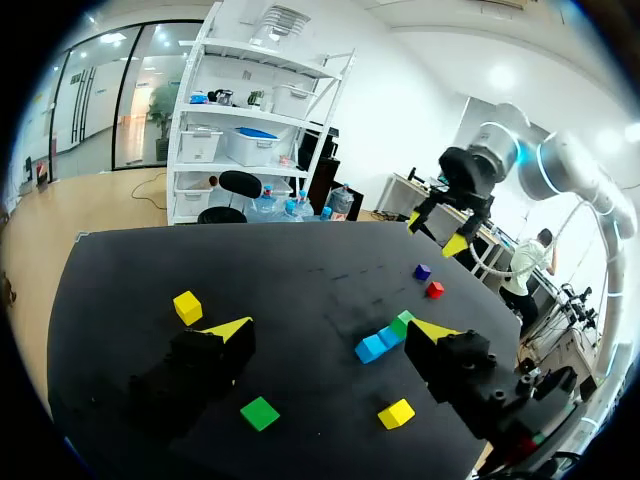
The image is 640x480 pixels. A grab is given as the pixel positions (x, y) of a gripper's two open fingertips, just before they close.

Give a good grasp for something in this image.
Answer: [[172, 325], [203, 298]]

